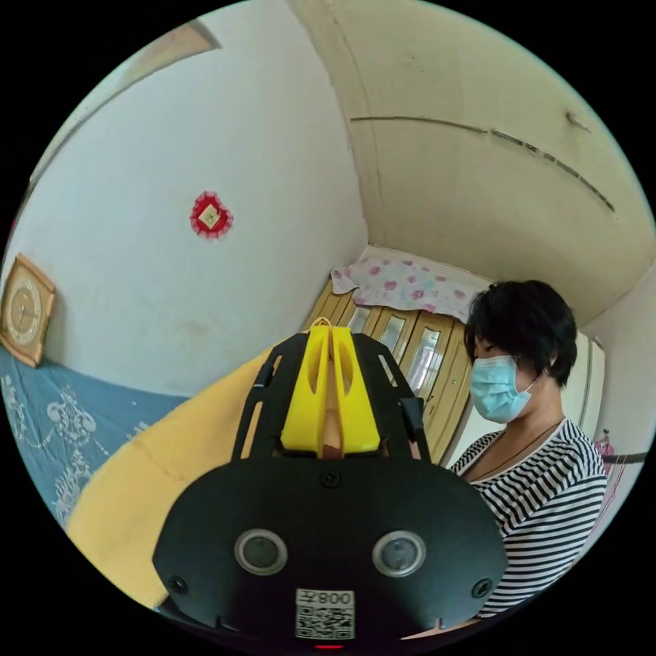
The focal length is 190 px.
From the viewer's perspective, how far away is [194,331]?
1.261 m

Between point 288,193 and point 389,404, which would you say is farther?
point 288,193

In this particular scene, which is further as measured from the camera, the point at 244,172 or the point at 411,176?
the point at 411,176

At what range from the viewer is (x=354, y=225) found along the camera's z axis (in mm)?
2591

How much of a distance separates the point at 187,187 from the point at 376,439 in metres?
1.502

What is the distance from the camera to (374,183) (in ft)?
6.900

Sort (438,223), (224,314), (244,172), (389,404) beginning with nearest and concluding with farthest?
(389,404) < (244,172) < (224,314) < (438,223)

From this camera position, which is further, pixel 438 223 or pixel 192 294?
pixel 438 223

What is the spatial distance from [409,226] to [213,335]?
9.251ft

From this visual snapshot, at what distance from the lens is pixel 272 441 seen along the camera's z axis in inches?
2.40

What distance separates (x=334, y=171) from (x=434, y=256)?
1.906 metres

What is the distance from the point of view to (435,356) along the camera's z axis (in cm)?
192.1

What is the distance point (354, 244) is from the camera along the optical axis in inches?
110.72

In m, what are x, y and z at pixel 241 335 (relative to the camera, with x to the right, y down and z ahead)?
(-0.828, 0.015, 1.690)

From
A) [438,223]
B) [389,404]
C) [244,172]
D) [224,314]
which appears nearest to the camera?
[389,404]

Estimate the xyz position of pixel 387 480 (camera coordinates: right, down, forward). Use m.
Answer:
(0.017, 0.044, 0.046)

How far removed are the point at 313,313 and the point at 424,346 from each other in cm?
141.2

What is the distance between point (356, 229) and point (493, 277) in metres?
2.209

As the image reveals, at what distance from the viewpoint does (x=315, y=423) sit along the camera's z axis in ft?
0.223

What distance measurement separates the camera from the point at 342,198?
2.115 m

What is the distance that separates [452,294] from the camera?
2.113 meters

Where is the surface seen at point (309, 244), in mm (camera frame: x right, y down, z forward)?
(-227, -993, 2009)

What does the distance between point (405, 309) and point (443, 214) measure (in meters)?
1.389
